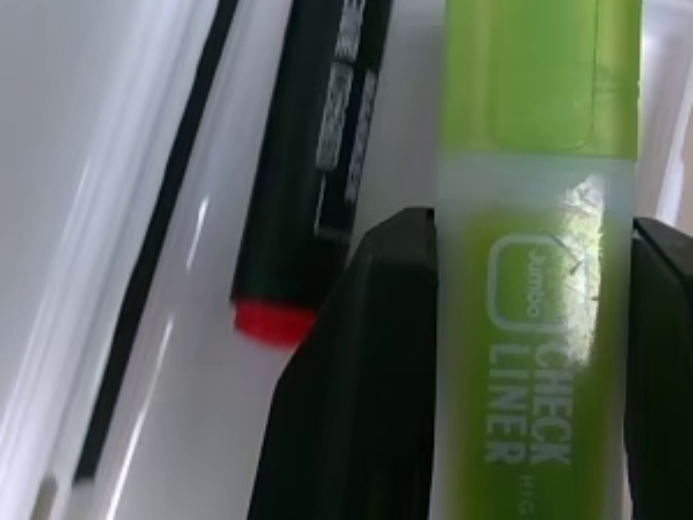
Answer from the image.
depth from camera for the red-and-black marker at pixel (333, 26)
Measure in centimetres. 15.8 cm.
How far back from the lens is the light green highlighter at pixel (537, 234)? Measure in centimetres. 10.6 cm.
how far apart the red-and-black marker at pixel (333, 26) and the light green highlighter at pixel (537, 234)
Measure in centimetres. 6.8 cm.
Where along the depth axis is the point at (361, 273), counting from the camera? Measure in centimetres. 9.9 cm.
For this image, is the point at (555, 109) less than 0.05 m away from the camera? No.
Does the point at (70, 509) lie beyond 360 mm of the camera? No.
